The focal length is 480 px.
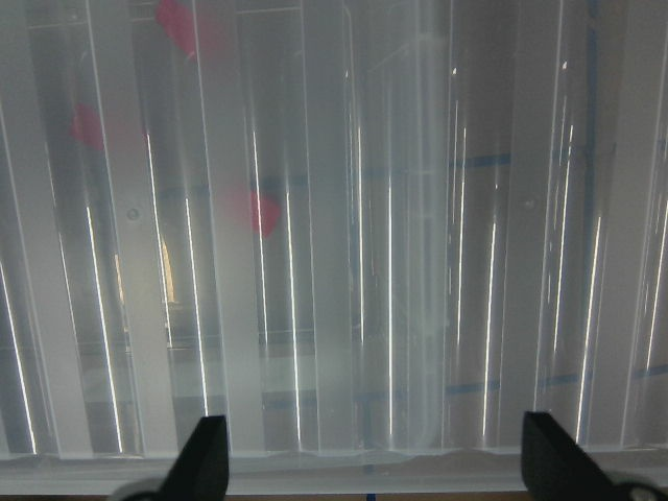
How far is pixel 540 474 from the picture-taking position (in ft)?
0.435

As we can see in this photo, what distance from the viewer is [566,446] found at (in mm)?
123

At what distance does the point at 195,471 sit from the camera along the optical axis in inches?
4.52

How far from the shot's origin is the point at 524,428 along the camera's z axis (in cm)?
14.5

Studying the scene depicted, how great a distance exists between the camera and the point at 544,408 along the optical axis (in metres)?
0.329
